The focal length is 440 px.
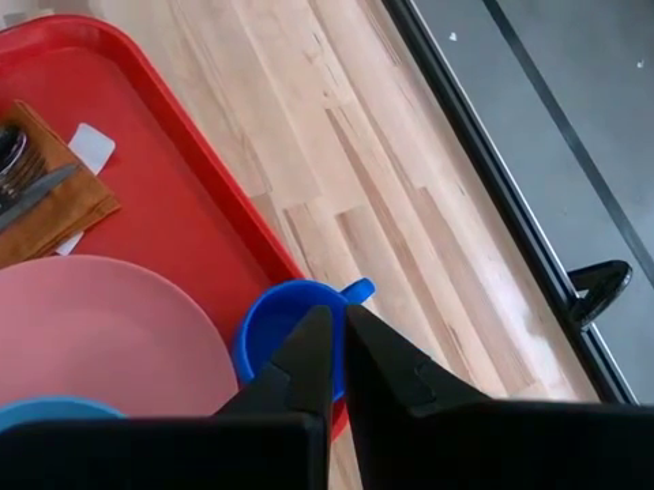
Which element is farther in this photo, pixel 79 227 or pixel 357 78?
pixel 357 78

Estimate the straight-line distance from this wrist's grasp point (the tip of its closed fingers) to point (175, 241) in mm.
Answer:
305

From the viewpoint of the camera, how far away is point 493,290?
47.3 cm

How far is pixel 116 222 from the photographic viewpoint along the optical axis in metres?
0.368

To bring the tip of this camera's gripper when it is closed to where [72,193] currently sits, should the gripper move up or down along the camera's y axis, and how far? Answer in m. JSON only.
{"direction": "up", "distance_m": 0.061}

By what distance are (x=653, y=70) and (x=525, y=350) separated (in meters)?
2.297

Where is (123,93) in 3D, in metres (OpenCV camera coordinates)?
(-0.193, -0.144, 0.405)

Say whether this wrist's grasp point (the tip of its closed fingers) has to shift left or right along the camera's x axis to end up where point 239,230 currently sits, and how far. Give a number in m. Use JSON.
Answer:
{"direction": "left", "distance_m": 0.083}

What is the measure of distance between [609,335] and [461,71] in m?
1.102

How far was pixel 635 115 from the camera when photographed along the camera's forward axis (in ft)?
6.588

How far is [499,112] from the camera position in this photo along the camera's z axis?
5.808ft

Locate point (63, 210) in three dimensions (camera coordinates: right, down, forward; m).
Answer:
(-0.215, -0.028, 0.343)

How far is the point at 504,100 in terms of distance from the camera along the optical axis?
1799 millimetres

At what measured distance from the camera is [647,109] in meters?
2.045

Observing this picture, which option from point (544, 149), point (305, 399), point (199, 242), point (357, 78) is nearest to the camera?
point (305, 399)

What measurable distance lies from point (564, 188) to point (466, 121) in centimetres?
144.6

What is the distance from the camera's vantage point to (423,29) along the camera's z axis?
53.6 cm

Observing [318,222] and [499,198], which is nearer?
[318,222]

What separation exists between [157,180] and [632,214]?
77.12 inches

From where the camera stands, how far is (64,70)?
1.285ft

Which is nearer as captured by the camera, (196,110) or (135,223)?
(135,223)

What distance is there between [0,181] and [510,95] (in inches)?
73.04

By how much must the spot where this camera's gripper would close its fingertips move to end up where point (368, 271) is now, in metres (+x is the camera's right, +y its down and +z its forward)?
(0.038, 0.007, 0.325)

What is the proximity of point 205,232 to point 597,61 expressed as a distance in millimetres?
2240

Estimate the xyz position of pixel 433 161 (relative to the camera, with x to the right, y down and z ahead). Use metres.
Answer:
(0.116, -0.092, 0.499)

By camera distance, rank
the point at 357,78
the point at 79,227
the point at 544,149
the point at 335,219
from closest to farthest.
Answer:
1. the point at 79,227
2. the point at 335,219
3. the point at 357,78
4. the point at 544,149

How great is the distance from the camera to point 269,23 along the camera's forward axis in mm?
485
